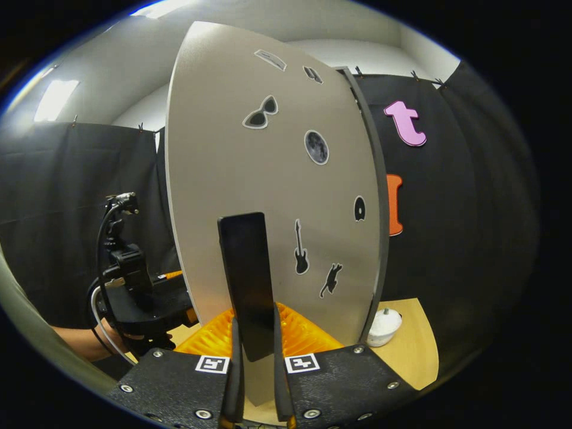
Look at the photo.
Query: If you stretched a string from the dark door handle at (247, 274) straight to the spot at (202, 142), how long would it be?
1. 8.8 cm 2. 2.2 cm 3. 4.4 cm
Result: 1.
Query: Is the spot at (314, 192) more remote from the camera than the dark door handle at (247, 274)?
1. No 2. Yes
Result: 2.
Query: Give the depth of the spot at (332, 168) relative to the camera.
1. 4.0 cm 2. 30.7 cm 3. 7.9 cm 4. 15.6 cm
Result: 4.
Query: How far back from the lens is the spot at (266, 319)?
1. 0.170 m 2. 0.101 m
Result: 2.
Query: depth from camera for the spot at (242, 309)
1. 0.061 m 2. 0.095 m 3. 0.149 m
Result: 2.
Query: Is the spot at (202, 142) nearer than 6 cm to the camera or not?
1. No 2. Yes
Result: 1.
